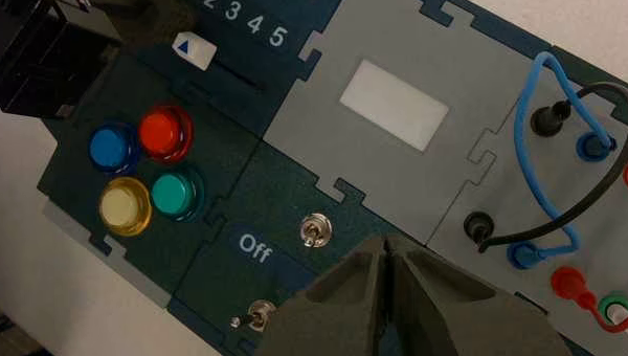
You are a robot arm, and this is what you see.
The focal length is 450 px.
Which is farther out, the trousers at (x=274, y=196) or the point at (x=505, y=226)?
This photo doesn't show any trousers.
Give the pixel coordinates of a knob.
(x=195, y=48)
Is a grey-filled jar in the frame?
No.
